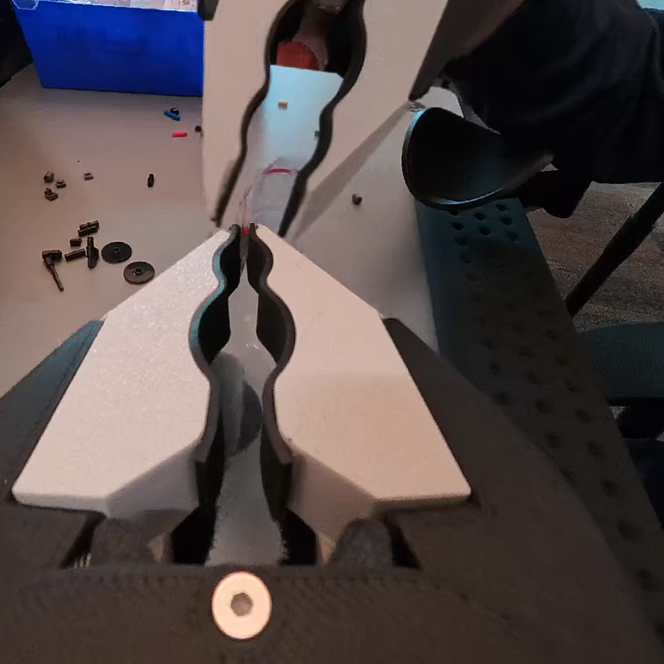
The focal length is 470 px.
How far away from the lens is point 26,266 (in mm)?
325

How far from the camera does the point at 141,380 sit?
78 millimetres

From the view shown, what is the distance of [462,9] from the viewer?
0.479 ft

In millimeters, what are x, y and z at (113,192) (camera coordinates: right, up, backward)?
(-208, 132, -398)

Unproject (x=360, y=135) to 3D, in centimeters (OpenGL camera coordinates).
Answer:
(0.7, 6.6, -15.2)

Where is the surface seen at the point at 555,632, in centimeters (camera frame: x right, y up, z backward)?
(2.2, -3.1, -6.0)

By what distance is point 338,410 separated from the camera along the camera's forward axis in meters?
0.08

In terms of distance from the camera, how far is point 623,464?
310 millimetres

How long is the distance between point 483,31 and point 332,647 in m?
0.28

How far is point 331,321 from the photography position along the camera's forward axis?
0.10 meters

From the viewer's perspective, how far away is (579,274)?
1.65m

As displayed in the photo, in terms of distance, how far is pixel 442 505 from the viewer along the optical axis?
7.0 cm

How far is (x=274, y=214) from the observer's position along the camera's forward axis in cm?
18.3
